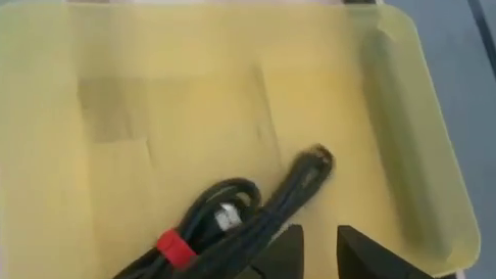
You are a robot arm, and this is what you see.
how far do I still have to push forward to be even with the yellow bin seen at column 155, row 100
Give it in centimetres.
14.6
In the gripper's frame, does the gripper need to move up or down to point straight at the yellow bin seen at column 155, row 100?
up
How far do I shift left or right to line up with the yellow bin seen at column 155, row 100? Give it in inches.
left: 4.2
